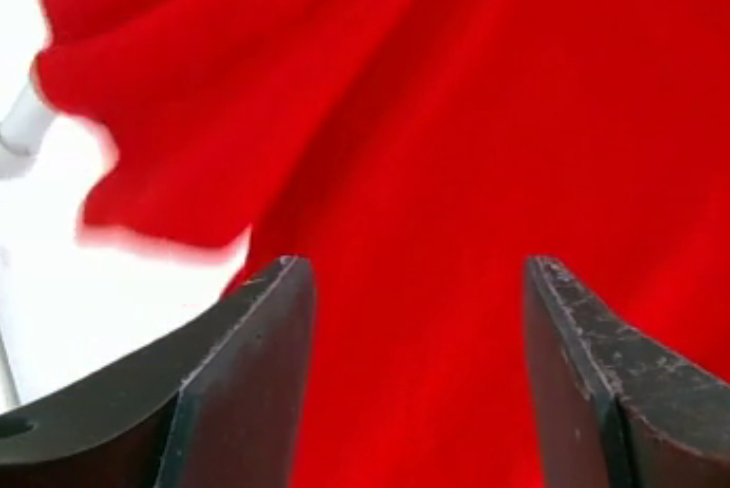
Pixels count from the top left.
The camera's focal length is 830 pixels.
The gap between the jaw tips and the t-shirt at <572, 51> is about 204 mm.
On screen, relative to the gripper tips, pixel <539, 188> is higher.
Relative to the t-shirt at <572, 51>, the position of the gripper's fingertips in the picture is lower.
